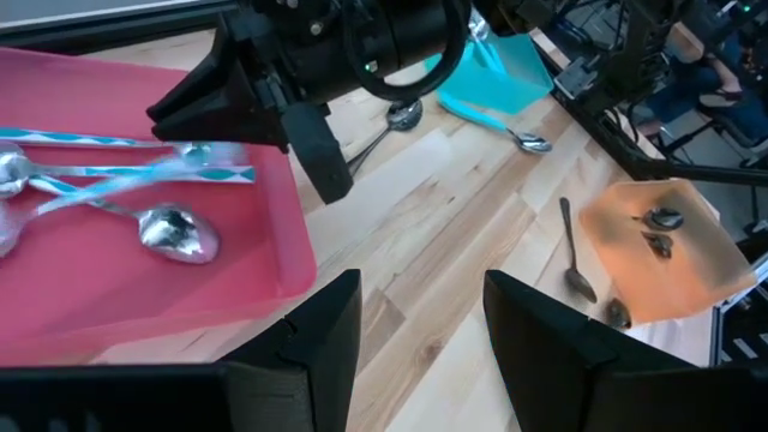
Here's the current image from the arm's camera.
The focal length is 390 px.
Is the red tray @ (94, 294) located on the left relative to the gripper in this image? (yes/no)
Yes.

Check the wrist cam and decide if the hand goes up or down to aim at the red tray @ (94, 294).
down

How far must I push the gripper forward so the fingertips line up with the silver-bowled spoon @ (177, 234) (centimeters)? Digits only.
16.3

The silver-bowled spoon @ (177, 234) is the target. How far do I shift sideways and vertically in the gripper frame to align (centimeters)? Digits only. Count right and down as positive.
-16.4, 5.1

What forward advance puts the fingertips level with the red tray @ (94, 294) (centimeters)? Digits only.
12.3

